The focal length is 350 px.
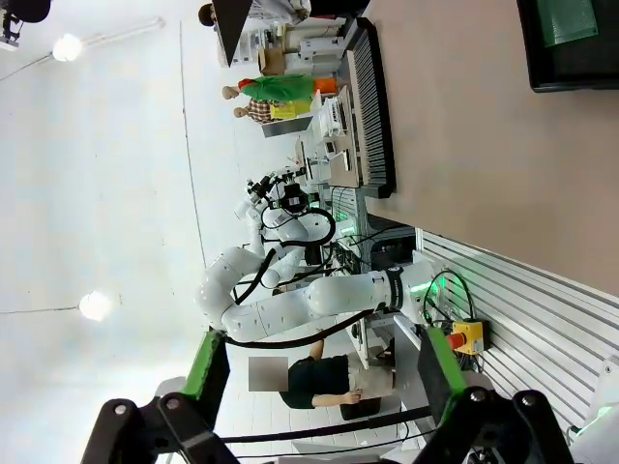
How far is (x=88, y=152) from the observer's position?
4640mm

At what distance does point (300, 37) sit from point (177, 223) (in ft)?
11.361

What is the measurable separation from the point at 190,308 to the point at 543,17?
5845mm

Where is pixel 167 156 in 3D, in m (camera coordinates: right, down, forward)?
(-2.192, -1.277, 4.914)

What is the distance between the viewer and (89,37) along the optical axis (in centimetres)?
413.8

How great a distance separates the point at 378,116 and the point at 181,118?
15.679 feet

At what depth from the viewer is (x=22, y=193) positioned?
434.8cm

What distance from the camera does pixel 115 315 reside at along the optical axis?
205.91 inches

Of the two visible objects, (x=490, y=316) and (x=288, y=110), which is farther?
(x=288, y=110)

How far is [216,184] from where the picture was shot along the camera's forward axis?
515.4 cm

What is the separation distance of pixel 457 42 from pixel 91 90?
230.08 inches

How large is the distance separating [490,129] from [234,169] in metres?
5.035

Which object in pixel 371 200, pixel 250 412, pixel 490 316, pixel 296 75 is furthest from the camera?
pixel 296 75

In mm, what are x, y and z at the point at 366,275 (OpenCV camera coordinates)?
(163, 105, 1027)

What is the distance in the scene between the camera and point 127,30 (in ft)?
14.099

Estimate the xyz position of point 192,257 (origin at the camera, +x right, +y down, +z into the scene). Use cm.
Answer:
(-188.3, 28.5, 532.4)

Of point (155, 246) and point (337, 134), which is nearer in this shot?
point (337, 134)

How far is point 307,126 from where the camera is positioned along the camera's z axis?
2644 mm

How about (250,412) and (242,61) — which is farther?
(242,61)

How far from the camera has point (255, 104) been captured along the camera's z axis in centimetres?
482.0

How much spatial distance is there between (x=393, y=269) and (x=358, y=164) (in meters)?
1.034

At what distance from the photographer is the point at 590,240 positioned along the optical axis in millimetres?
265

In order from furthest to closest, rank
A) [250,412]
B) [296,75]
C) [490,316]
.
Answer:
[296,75]
[250,412]
[490,316]
